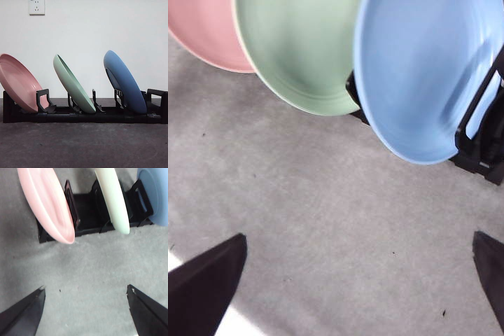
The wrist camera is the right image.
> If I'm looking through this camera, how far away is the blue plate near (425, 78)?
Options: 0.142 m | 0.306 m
0.306 m
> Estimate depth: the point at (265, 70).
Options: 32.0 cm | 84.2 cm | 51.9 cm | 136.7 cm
32.0 cm
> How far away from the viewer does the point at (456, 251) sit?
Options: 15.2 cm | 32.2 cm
32.2 cm
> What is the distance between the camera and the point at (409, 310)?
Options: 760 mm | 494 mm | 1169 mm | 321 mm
321 mm
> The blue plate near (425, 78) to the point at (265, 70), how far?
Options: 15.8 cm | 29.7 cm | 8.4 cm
15.8 cm
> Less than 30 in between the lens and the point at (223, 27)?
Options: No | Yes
Yes
